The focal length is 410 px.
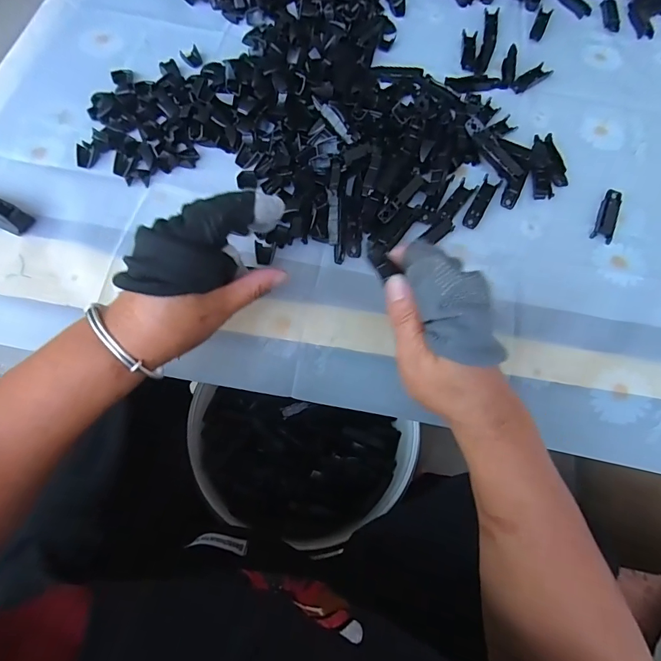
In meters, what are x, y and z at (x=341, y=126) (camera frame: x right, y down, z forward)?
(0.011, -0.202, 0.409)

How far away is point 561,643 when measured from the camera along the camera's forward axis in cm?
25.0

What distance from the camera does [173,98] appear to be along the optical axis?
44.1cm

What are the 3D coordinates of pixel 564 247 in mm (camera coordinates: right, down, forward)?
(225, -80, 397)

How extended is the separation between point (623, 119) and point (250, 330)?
0.480 meters

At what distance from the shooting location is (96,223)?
0.389 meters

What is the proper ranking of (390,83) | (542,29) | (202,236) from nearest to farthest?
(202,236) < (390,83) < (542,29)

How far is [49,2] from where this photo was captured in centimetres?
49.0

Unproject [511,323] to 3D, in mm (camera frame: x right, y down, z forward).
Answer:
(159, -6, 363)

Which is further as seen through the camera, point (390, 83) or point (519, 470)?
point (390, 83)

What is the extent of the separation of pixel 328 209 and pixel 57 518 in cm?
36.4

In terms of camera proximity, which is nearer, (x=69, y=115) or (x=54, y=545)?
(x=54, y=545)

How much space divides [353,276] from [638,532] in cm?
58.5

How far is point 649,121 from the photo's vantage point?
18.35 inches

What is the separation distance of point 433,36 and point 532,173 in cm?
22.8

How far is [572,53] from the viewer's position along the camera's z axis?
0.505m

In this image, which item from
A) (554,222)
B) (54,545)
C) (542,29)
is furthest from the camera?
(542,29)

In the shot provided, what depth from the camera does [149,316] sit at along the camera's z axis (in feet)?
0.825

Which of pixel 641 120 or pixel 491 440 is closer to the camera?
pixel 491 440

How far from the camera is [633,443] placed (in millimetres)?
351

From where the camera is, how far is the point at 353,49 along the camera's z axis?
473 mm

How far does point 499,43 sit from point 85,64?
47.9 centimetres

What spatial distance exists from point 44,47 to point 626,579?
855 millimetres
